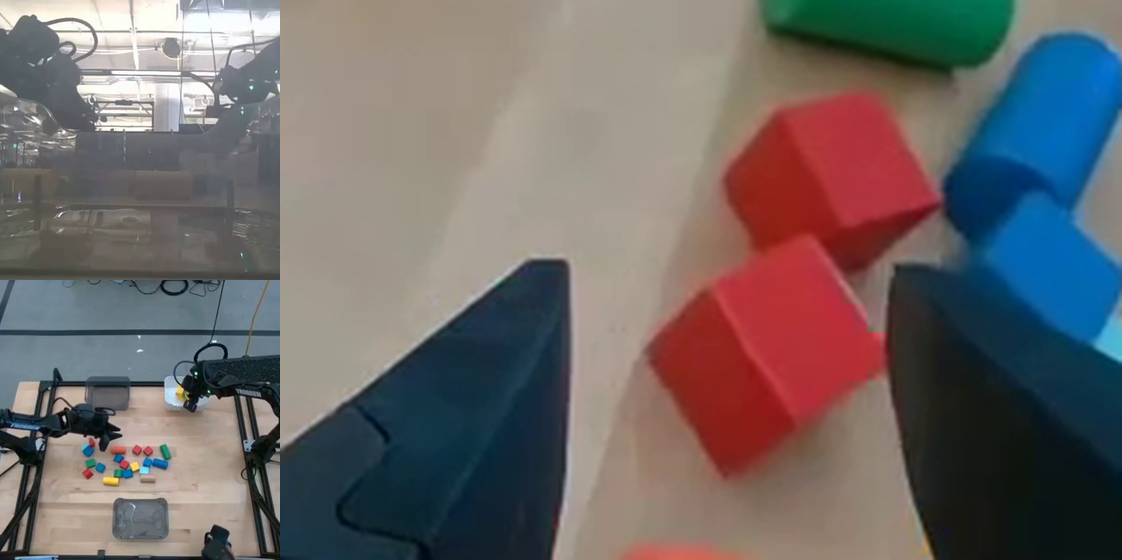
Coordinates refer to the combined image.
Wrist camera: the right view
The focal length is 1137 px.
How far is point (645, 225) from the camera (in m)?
0.246
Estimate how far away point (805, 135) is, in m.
0.239
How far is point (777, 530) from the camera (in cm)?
21.7
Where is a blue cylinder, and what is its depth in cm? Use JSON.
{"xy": [1047, 124], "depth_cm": 27.4}
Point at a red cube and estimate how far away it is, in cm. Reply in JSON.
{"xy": [763, 351], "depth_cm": 20.4}
